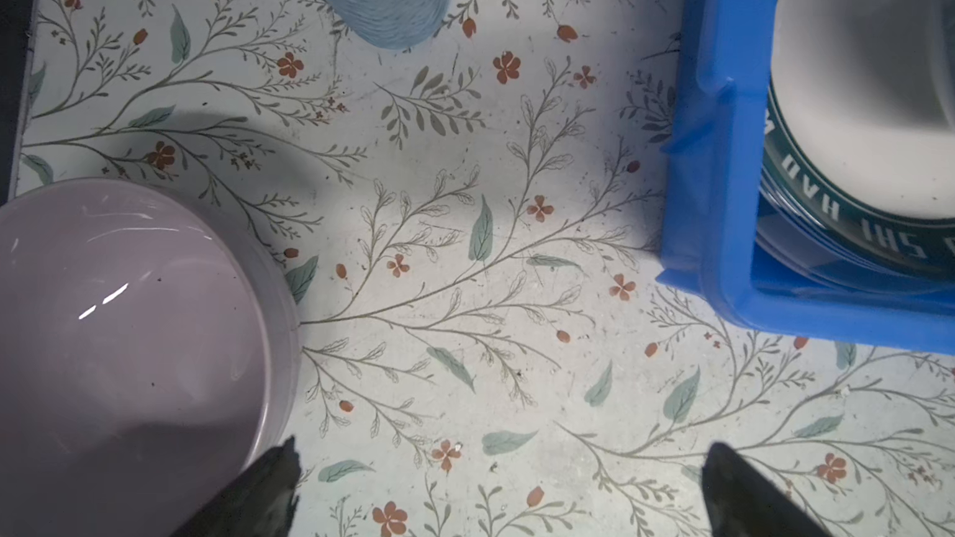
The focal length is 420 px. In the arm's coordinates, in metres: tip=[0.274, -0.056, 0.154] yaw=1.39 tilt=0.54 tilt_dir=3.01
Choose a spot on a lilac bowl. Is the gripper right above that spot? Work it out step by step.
Lilac bowl: pixel (103, 370)
Spot straight below the gripper: (498, 345)
Offset right in the image: about -0.231 m
Offset up in the image: about -0.014 m
Image right, in the arm's axes = (cos(yaw), sin(yaw)) = (cos(1.39), sin(1.39)) = (0.180, 0.984)
Image up, in the arm's axes = (-sin(yaw), cos(yaw)) = (-0.984, 0.180)
Move = offset right * image right + offset up * image up = -0.231 * (0.180, 0.984) + (-0.014) * (-0.984, 0.180) = (-0.028, -0.230) m
Goal = tip + move = (0.274, -0.056) + (-0.028, -0.230) = (0.246, -0.286) m
Length of the move = sqrt((-0.028)^2 + (-0.230)^2) = 0.232 m
Lined up (within 0.02 m)? 0.232 >= 0.02, so no
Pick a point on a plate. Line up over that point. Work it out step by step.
Plate: pixel (869, 158)
Spot straight below the gripper: (498, 345)
Offset right in the image: about 0.179 m
Offset up in the image: about 0.089 m
Image right, in the arm's axes = (cos(yaw), sin(yaw)) = (cos(1.39), sin(1.39)) = (0.180, 0.984)
Image up, in the arm's axes = (-sin(yaw), cos(yaw)) = (-0.984, 0.180)
Move = offset right * image right + offset up * image up = 0.179 * (0.180, 0.984) + 0.089 * (-0.984, 0.180) = (-0.055, 0.192) m
Goal = tip + move = (0.274, -0.056) + (-0.055, 0.192) = (0.219, 0.136) m
Length of the move = sqrt((-0.055)^2 + 0.192^2) = 0.200 m
Lined up to begin with (within 0.02 m)? 0.200 >= 0.02, so no
